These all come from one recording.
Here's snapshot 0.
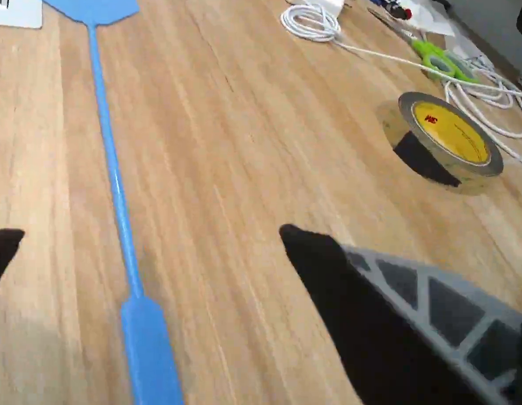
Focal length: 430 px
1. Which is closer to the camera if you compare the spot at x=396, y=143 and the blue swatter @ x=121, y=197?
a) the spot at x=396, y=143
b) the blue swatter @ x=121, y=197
b
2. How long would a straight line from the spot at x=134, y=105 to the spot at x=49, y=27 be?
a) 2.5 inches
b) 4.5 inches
b
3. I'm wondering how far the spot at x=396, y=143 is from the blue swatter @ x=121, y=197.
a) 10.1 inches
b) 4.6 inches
a
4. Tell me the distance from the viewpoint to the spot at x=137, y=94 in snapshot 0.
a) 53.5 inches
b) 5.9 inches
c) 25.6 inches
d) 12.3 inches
d
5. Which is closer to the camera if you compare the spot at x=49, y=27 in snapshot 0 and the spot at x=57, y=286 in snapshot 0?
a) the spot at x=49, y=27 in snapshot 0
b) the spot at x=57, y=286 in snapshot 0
b
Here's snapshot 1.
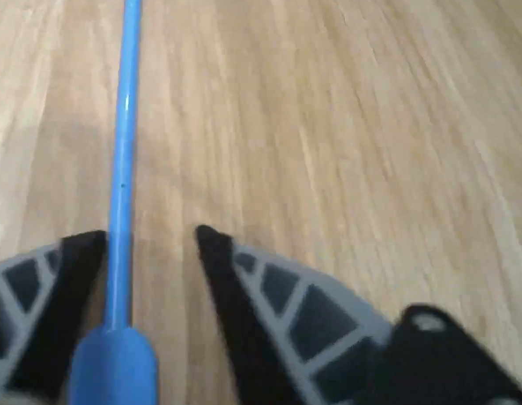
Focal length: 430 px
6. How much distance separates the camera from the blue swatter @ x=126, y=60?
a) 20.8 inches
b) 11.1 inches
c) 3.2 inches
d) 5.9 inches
d
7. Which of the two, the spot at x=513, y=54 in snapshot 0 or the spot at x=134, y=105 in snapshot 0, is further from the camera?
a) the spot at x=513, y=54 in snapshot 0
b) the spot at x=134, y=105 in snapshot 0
a
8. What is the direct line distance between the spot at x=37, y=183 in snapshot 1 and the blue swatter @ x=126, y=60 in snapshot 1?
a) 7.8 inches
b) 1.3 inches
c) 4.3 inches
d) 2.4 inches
d
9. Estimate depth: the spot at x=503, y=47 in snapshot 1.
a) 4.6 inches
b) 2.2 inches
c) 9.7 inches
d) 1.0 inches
c
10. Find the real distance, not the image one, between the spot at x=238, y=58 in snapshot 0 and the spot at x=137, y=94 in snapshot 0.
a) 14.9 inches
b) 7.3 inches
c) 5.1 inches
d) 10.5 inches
c
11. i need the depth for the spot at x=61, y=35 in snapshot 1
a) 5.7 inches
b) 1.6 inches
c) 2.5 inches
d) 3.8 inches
a
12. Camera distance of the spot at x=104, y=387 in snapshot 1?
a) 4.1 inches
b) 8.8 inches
a
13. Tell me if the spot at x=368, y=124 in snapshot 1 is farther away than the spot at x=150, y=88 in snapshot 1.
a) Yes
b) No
a
